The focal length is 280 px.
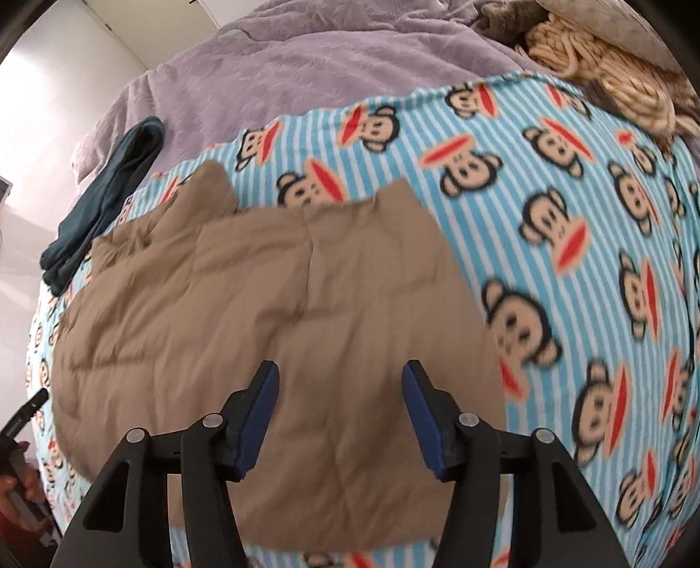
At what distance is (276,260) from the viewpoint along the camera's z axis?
174mm

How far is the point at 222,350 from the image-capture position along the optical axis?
5.73 inches

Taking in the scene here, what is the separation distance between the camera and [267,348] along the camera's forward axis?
14.5cm

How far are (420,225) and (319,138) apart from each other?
0.192 metres

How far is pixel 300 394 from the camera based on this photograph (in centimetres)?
13.2

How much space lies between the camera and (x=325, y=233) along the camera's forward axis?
18.5 centimetres

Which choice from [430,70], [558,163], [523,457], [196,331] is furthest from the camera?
[430,70]

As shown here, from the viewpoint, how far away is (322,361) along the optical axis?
14.2 cm

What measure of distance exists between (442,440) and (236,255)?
16.6 centimetres

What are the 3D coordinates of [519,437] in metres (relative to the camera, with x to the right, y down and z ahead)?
(0.057, 0.050, 0.068)

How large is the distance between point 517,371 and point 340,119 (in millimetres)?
318

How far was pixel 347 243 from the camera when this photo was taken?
179 mm

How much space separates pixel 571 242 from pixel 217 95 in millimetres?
627

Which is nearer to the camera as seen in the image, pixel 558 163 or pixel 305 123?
pixel 558 163

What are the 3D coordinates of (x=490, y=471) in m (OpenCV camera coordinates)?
(0.037, 0.048, 0.052)

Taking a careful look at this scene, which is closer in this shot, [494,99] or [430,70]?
[494,99]

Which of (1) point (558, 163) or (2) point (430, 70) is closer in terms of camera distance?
(1) point (558, 163)

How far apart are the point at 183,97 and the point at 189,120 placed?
0.151m

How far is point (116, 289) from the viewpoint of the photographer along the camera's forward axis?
0.172 m

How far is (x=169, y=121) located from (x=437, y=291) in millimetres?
632

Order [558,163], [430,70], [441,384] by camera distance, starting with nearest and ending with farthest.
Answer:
[441,384] → [558,163] → [430,70]

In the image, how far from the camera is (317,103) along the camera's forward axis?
1.065ft

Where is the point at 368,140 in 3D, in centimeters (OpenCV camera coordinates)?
(2.1, -15.7, 27.3)
